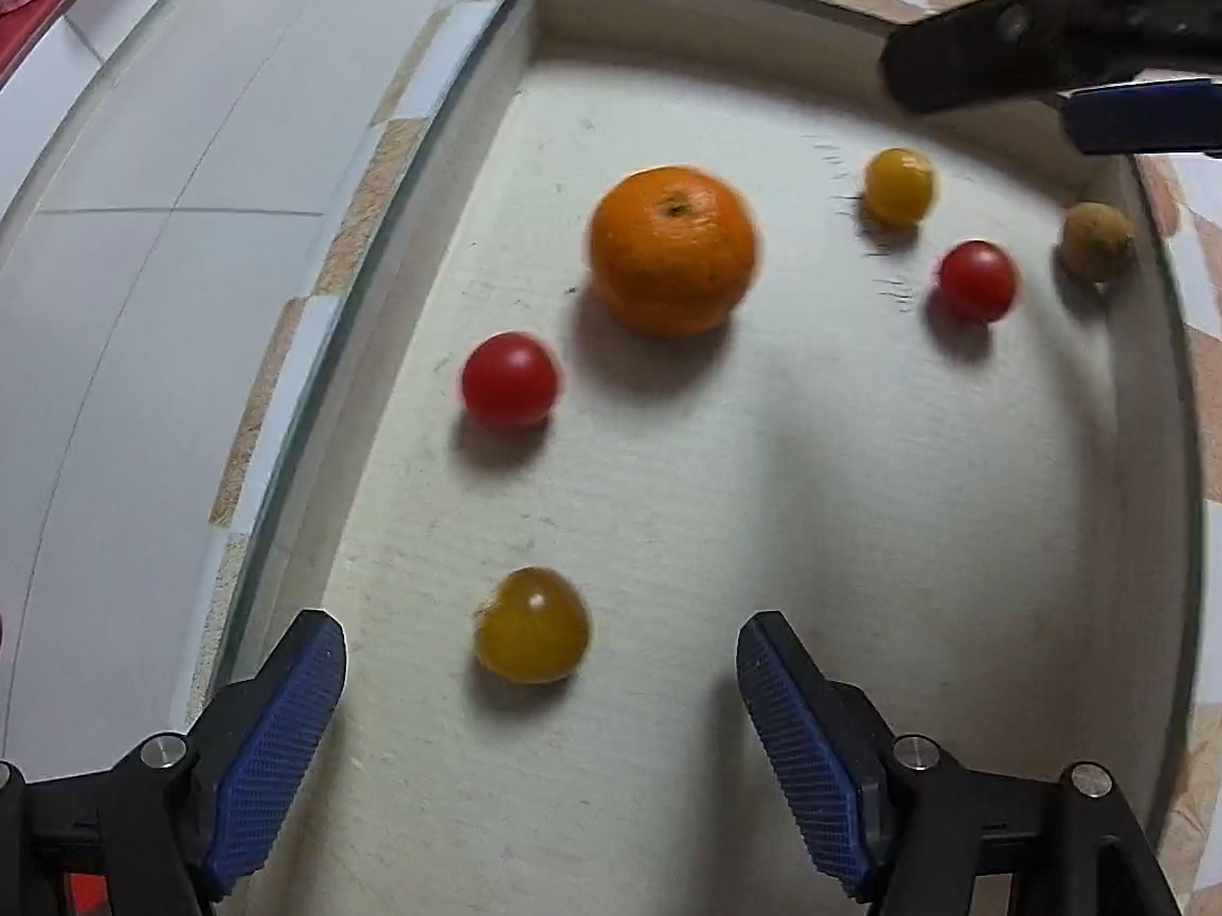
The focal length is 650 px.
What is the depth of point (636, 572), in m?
0.136
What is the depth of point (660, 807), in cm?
12.0
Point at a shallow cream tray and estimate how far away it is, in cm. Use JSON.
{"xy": [676, 801], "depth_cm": 12.1}
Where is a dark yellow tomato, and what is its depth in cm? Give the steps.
Pixel: (531, 623)
Edges: (532, 567), (532, 685)
Span in the image = 685 - 567 = 118 px
Physical span ≈ 2.3 cm
Depth = focal length * physical span / span in the image = 650 * 2.3 / 118 = 12.7 cm
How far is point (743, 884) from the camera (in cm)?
11.3
